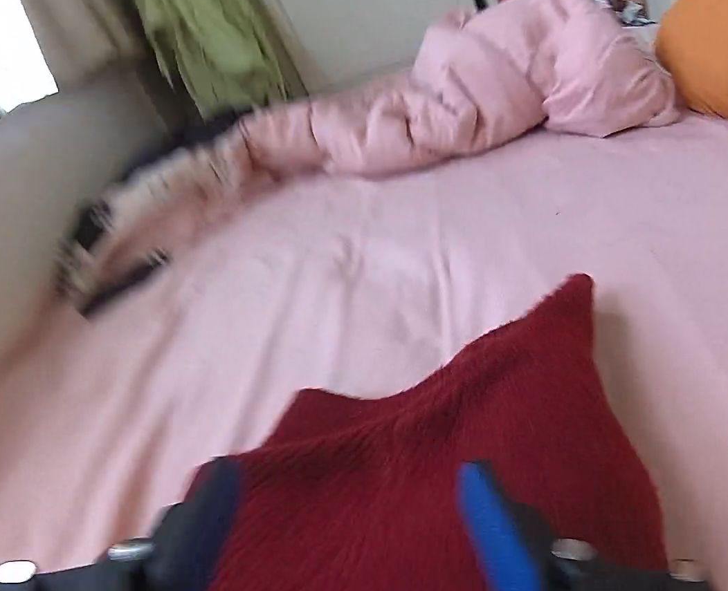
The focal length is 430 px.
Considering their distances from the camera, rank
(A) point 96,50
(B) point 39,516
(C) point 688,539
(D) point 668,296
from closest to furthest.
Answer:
(C) point 688,539 → (D) point 668,296 → (B) point 39,516 → (A) point 96,50

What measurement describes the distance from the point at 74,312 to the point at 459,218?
0.85 m

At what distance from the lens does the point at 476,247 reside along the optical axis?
0.43 m

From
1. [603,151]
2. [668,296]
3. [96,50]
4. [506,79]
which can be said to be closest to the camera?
[668,296]

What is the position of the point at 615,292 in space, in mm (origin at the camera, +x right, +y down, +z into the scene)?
(201, -9, 300)

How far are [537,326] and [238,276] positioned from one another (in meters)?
0.47

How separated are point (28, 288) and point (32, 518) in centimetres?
74.4

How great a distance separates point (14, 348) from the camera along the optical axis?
750 millimetres

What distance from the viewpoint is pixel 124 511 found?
0.951ft

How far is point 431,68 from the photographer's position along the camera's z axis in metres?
0.65

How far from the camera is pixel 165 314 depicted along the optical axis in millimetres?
592

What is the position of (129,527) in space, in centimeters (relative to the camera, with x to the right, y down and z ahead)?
(-19.5, 18.6, 27.4)

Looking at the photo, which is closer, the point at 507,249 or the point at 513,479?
the point at 513,479

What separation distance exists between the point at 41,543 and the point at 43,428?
24.4 centimetres

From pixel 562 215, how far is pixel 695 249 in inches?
6.04

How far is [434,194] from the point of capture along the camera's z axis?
0.58m

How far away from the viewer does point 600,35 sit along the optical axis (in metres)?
0.48

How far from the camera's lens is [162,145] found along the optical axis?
979 mm

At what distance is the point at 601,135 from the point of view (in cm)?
54.7

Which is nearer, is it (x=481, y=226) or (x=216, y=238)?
(x=481, y=226)

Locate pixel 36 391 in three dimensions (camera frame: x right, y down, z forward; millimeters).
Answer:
(-591, 150, 588)

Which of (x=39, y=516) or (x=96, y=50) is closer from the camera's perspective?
(x=39, y=516)

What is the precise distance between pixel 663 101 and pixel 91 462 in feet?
3.03
